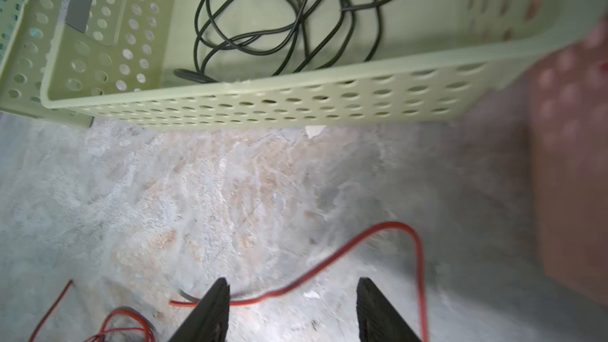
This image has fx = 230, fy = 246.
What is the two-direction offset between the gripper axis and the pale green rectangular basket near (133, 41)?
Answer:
Depth aside, aligning with the pale green rectangular basket near (133, 41) needs a move of 15.5 cm left and 8.8 cm up.
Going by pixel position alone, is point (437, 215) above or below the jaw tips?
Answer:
Point (437, 215) appears above the jaw tips in the photo.
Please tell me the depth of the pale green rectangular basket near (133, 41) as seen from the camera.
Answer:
The pale green rectangular basket near (133, 41) appears at a camera distance of 22.2 cm.
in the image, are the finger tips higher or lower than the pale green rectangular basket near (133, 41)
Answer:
The finger tips are lower in the image.
